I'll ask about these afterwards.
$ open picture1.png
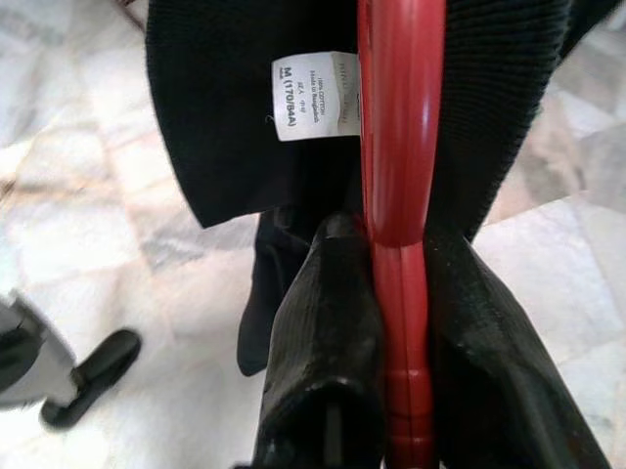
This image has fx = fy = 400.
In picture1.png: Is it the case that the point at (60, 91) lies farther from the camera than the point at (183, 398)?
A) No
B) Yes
B) Yes
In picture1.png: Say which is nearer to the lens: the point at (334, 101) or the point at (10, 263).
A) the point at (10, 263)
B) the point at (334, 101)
B) the point at (334, 101)
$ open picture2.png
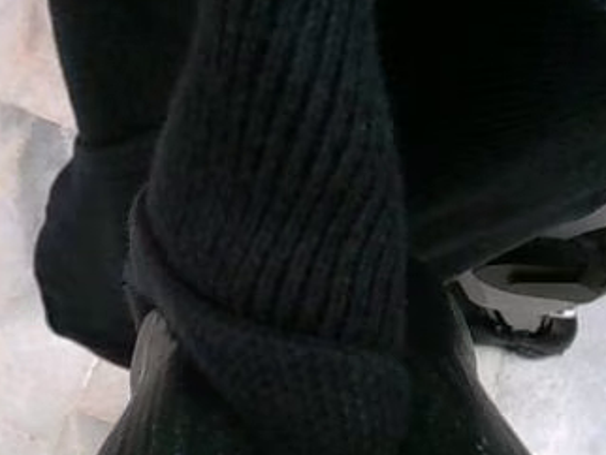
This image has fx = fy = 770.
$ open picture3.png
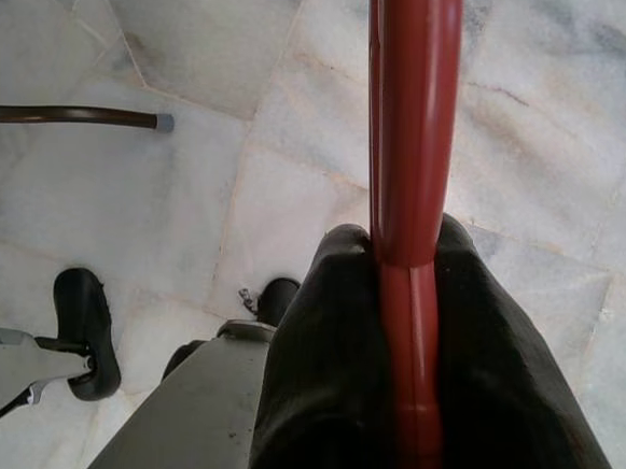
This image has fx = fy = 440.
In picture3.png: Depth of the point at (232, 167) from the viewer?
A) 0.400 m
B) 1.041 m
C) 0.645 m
C) 0.645 m
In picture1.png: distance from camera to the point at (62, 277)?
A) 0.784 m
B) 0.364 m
A) 0.784 m
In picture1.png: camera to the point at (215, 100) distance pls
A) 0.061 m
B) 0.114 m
B) 0.114 m
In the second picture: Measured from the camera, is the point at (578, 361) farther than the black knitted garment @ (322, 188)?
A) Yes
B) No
A) Yes
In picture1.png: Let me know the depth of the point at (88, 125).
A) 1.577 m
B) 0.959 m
B) 0.959 m
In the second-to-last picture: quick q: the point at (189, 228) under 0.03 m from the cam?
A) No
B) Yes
A) No
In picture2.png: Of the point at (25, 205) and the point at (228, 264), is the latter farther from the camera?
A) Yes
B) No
B) No
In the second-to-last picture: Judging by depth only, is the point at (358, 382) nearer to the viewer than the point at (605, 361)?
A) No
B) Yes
B) Yes
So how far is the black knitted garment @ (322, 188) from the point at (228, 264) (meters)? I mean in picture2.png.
0.010 m
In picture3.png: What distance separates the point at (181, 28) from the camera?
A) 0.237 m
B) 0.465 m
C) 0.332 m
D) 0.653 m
D) 0.653 m
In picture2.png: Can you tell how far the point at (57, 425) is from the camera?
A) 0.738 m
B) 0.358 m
A) 0.738 m
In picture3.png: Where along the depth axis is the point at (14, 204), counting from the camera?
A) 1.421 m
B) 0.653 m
B) 0.653 m
